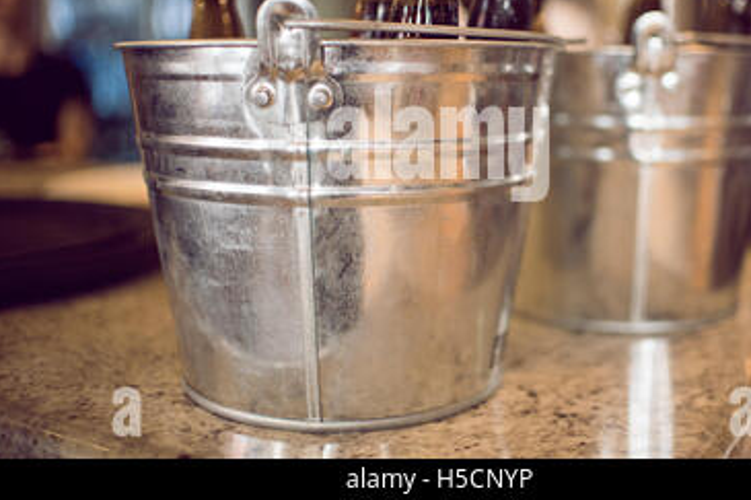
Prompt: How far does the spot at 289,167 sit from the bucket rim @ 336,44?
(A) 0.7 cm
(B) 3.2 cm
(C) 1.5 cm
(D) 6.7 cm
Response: D

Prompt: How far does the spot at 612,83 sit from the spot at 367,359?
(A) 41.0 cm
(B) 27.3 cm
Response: B

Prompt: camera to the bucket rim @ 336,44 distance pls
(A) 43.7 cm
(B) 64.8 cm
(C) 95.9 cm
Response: B

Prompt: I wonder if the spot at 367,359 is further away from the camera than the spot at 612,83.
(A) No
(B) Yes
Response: A

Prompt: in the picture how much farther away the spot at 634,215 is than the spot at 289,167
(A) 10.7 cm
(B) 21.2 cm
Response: B

